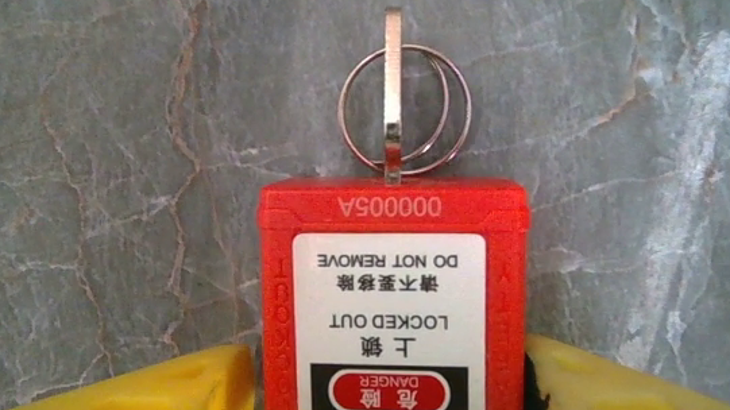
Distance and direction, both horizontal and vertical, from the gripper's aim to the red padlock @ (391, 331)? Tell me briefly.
Slide 0.003 metres to the right and 0.019 metres up.
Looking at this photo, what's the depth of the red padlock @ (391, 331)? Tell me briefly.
Looks like 0.076 metres.
